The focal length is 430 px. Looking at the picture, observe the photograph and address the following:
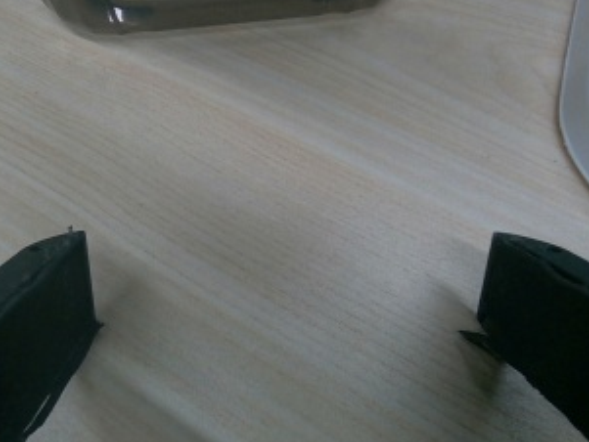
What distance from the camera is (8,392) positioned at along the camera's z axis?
0.056 metres

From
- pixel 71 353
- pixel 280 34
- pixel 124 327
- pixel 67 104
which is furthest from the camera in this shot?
pixel 280 34

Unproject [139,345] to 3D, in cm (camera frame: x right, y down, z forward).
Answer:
(-3.5, 2.8, 9.3)

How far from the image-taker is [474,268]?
11.0cm

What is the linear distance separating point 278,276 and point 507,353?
4.9 centimetres

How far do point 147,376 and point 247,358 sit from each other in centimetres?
2.2

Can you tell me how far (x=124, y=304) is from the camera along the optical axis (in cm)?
9.6

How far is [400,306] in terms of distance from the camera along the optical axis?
0.104m

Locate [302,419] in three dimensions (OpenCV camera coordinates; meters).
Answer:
(0.001, 0.042, 0.090)

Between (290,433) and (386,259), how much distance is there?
0.047 m

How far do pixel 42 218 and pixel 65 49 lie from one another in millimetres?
63

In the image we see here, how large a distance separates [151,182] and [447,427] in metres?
0.091

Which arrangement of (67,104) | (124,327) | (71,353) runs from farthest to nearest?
(67,104) > (124,327) > (71,353)

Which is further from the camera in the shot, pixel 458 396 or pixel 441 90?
pixel 441 90

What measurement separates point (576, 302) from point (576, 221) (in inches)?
2.35

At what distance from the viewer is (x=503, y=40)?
15.1 centimetres

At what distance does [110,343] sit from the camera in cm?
9.2

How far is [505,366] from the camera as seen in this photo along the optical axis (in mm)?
100

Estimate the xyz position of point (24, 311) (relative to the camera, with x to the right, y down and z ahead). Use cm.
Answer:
(-4.0, 1.4, 5.9)

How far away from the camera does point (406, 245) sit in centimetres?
11.1

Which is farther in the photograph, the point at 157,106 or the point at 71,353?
the point at 157,106

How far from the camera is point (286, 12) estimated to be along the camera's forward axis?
0.146m

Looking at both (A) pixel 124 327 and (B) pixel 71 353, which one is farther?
(A) pixel 124 327
